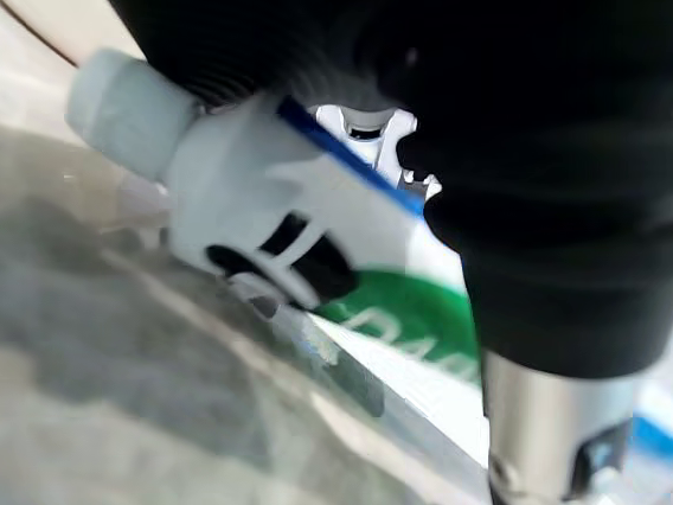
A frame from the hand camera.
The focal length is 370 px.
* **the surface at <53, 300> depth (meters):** 0.08
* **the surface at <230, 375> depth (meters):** 0.10
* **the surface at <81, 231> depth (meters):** 0.10
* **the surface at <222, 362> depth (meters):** 0.10
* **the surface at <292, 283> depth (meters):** 0.09
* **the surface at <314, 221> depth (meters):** 0.08
